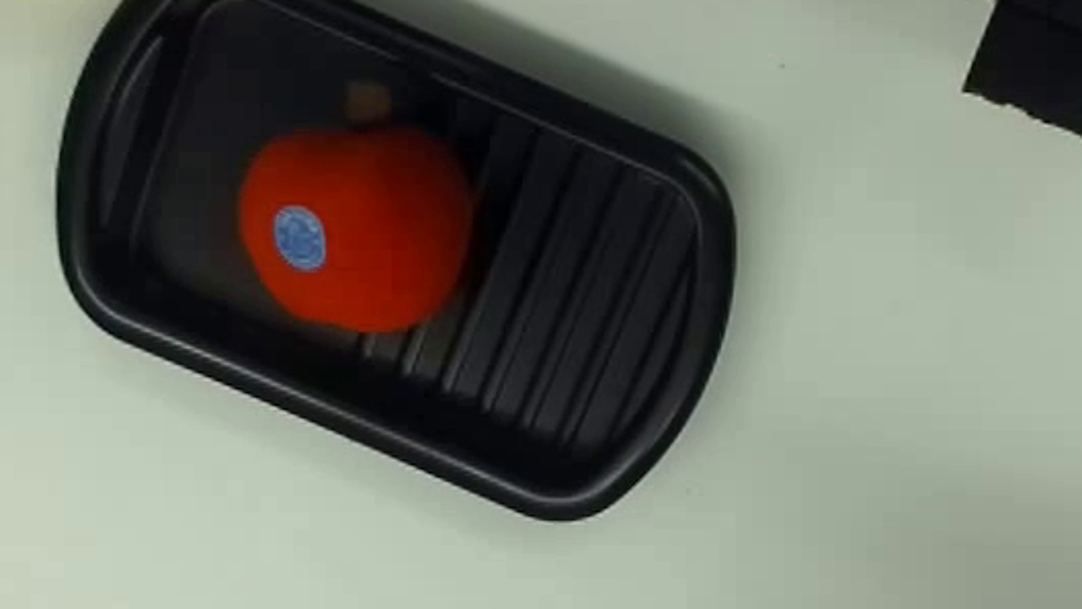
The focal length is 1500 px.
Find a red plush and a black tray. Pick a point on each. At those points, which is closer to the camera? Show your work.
Red plush: pixel (357, 195), depth ~ 50.7 cm
Black tray: pixel (531, 394), depth ~ 59.0 cm
Comparison: 50.7 < 59.0
Closer to the camera: red plush
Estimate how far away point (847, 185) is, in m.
0.566
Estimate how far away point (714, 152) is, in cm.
56.7
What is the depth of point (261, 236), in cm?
51.9
